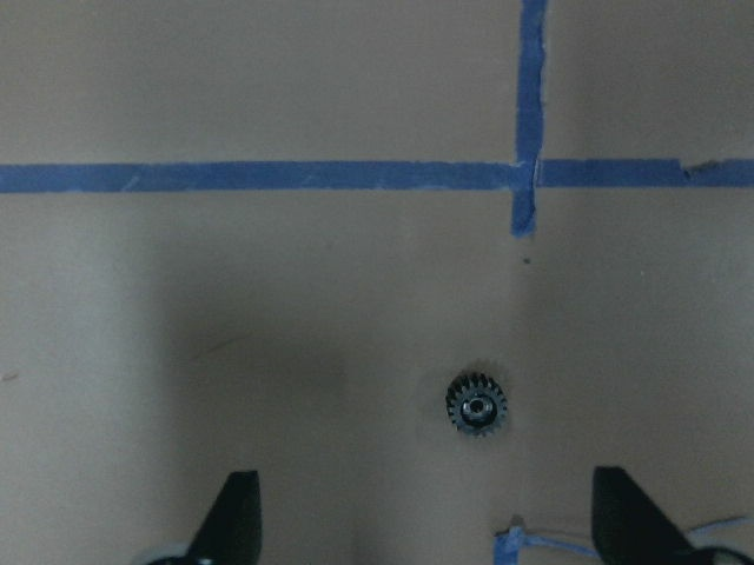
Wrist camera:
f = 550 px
1. How far must I translate sideways so my jaws align with the small dark toothed metal gear in meters? Round it.
Right 0.02 m.
2. How far apart sideways are the gripper tips and the blue tape grid near [530, 173], and in what direction in meters? Round it.
Right 0.04 m.
3. Please report the distance between the lens and the small dark toothed metal gear. [meters] Round it.
~0.20 m.
